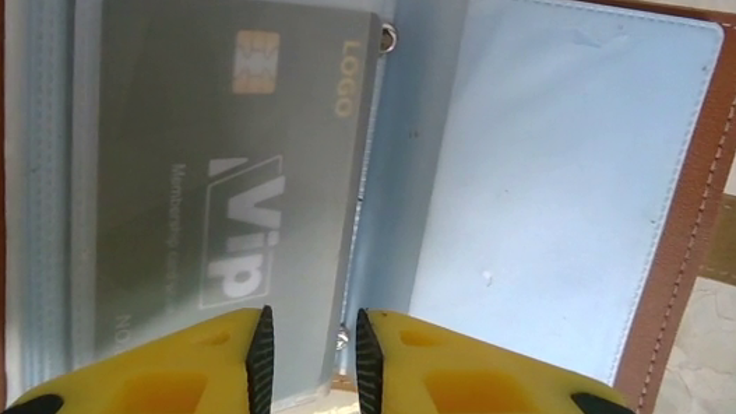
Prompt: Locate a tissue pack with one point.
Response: Not in the image

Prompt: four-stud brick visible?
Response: No

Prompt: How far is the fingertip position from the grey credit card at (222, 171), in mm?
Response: About 33 mm

